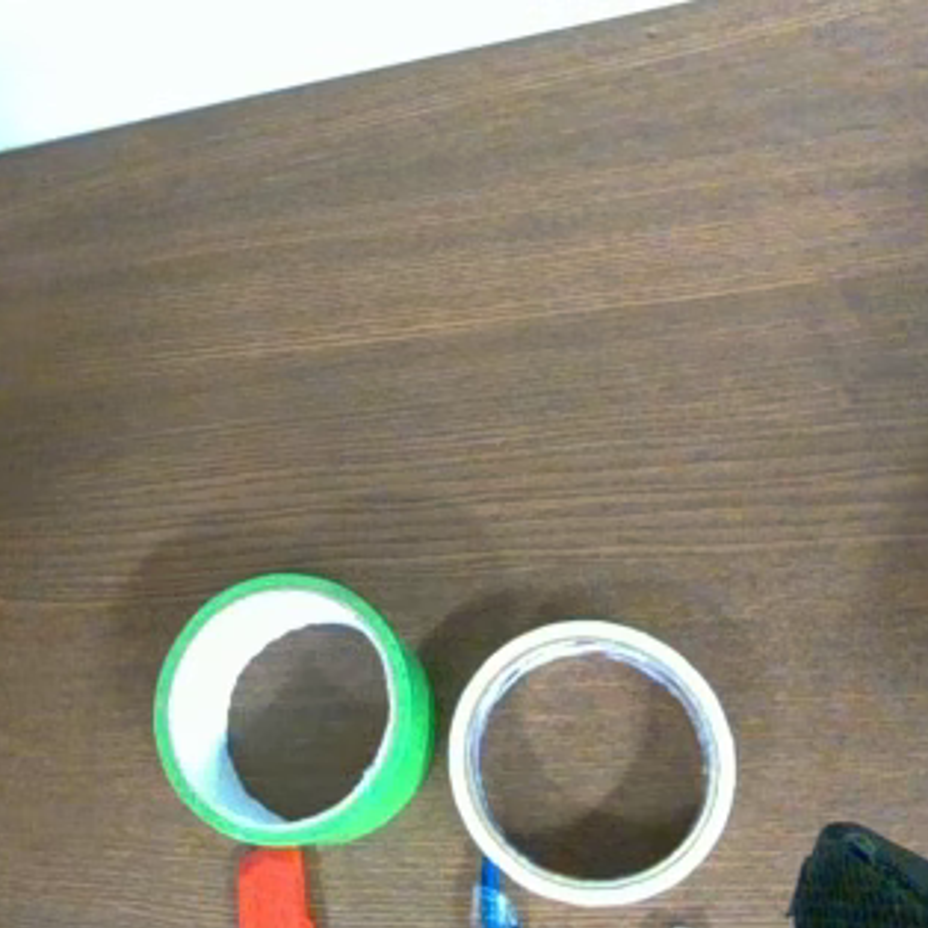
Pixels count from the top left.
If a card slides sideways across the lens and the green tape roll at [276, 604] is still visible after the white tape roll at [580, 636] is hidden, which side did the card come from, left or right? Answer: right
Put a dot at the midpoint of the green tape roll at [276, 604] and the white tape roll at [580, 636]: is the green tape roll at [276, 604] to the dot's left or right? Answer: left
